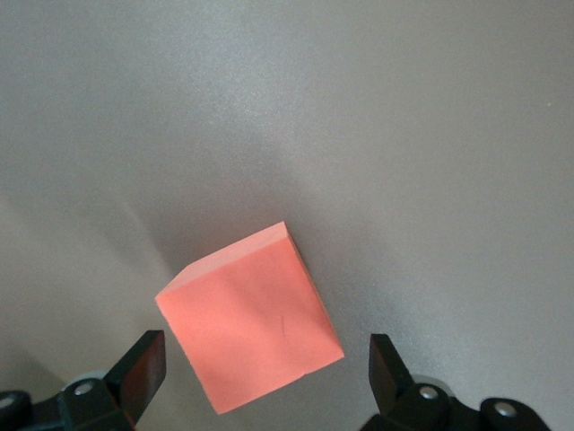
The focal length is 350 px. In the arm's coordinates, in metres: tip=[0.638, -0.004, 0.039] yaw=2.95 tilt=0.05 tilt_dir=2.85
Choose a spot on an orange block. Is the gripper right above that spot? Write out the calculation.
Orange block: at (251, 314)
Where the gripper would land: (267, 350)
Offset right in the picture ≈ -0.006 m
Offset up in the picture ≈ 0.025 m
Picture right, in the arm's axes = (cos(yaw), sin(yaw)) = (cos(2.95), sin(2.95)) = (-0.982, 0.190)
Picture up, in the arm's axes = (-sin(yaw), cos(yaw)) = (-0.190, -0.982)
Move = offset right × picture right + offset up × picture up = -0.006 × (-0.982, 0.190) + 0.025 × (-0.190, -0.982) = (0.001, -0.026) m
Target = tip + move = (0.638, -0.004) + (0.001, -0.026) = (0.639, -0.030) m
Distance to move = √(0.001² + (-0.026)²) = 0.026 m
Lined up (within 0.02 m)? 0.026 ≥ 0.02, so no
